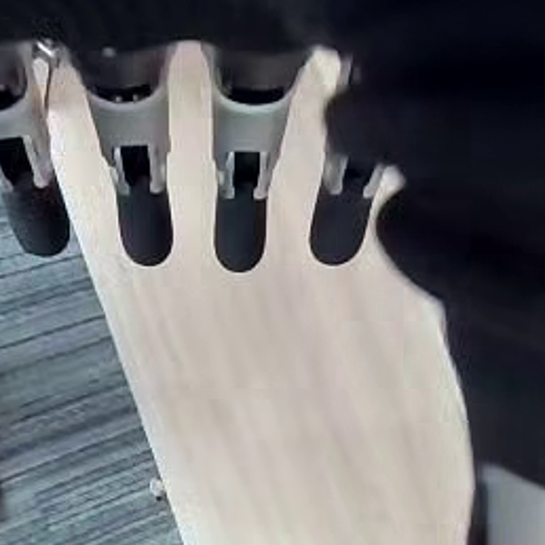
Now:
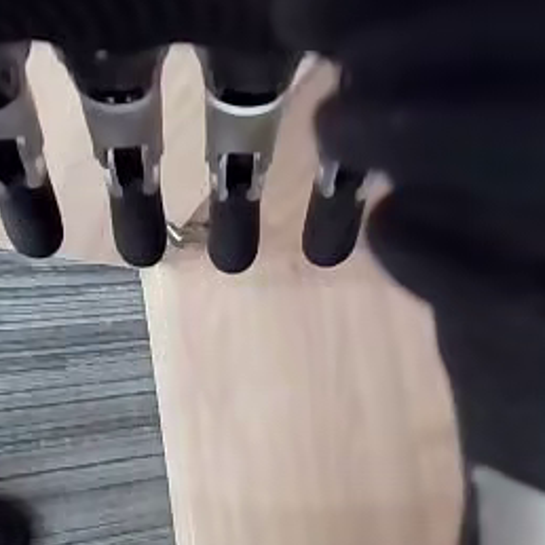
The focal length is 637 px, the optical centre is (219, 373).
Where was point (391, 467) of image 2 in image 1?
[331, 281]
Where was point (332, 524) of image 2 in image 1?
[281, 346]
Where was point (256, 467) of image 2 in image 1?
[193, 303]
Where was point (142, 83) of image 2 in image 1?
on the gripper
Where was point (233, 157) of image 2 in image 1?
on the gripper
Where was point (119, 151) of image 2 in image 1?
on the gripper
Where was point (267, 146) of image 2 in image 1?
on the gripper
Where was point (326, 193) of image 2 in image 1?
on the gripper
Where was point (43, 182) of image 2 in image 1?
on the gripper
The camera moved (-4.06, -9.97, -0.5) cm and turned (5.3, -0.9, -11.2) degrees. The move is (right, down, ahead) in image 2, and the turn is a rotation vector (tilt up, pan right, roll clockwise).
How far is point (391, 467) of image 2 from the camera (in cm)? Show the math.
In image 1: (331, 281)
Lens distortion: small
Without the rotation = (331, 281) rotated by (-5.3, 0.9, 11.2) degrees = (350, 364)
Disparity in y = 364 - 467 = -103 px
Pixels from centre = 364 - 373 = -9 px
Depth = (focal length * move down - pixels from centre * move ahead) / disparity = (637 * (-9.97) - (-9) * (-0.5)) / (-103) = (-6350.89 - 4.5) / (-103) = -6355.39 / (-103) = 61.7 cm
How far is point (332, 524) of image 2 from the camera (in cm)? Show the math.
In image 1: (281, 346)
Lens distortion: small
Without the rotation = (281, 346) rotated by (-5.3, 0.9, 11.2) degrees = (289, 418)
Disparity in y = 418 - 524 = -106 px
Pixels from centre = 418 - 373 = 45 px
Depth = (focal length * move down - pixels from centre * move ahead) / disparity = (637 * (-9.97) - 45 * (-0.5)) / (-106) = (-6350.89 - (-22.5)) / (-106) = -6328.39 / (-106) = 59.7 cm
